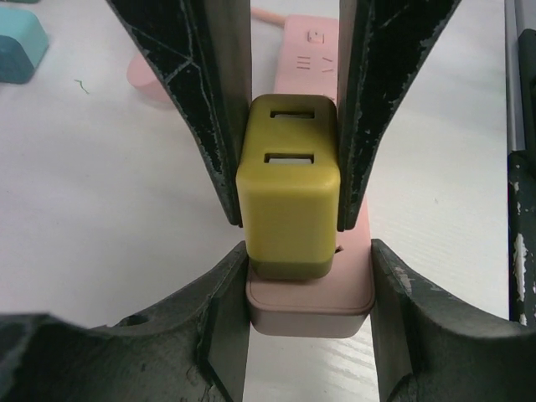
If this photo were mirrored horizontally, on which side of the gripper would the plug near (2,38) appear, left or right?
Right.
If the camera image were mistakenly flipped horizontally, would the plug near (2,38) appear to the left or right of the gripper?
Right.
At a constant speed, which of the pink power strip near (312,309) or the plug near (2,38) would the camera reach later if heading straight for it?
The plug.
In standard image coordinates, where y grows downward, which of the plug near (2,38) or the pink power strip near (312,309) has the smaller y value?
The plug.
